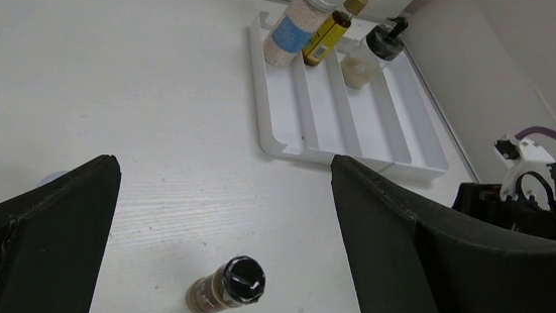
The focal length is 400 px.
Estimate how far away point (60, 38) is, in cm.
51.7
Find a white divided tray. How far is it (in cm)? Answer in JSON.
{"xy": [314, 118], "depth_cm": 64.7}
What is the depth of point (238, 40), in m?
0.669
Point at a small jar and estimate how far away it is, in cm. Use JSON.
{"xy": [312, 7], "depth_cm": 57.1}
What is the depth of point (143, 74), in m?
0.546
